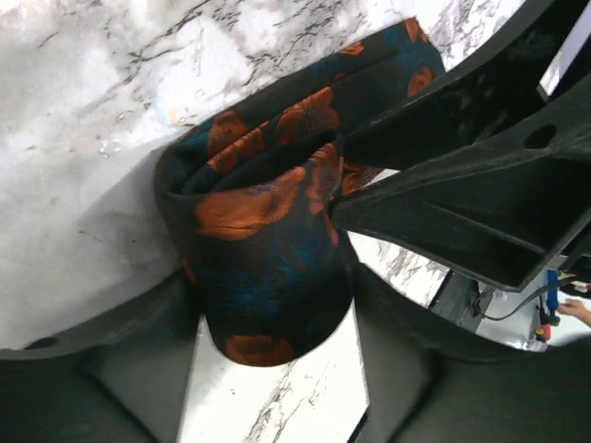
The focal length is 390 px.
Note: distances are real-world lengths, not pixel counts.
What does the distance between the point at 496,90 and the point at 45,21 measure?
0.538ft

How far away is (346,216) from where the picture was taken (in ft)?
0.522

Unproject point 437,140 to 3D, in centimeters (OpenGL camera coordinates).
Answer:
(6.7, 3.8, -18.4)

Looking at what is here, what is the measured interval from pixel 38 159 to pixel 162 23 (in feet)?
0.192

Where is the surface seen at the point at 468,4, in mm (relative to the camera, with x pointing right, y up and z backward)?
(133, 166, -296)

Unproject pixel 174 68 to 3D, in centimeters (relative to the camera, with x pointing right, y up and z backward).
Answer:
(-4.1, 5.2, -13.2)

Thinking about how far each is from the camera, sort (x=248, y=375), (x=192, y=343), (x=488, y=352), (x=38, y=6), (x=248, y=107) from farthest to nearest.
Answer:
(x=248, y=375) → (x=248, y=107) → (x=192, y=343) → (x=38, y=6) → (x=488, y=352)

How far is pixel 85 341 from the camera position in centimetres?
7.4

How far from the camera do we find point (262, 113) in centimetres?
15.7

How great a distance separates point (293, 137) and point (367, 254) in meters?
0.109

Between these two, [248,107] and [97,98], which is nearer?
[97,98]

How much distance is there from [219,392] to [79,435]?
0.383 ft

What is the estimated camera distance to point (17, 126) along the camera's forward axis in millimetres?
103

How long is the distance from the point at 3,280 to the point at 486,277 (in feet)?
0.538

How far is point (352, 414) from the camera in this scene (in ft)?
0.899

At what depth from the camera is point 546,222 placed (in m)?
0.138

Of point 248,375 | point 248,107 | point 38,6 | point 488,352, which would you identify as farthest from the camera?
point 248,375

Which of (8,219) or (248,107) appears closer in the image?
(8,219)

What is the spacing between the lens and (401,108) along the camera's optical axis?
0.579 feet

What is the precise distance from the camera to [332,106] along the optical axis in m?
0.182

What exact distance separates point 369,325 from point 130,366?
2.54 inches

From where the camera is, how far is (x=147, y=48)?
12.4 centimetres
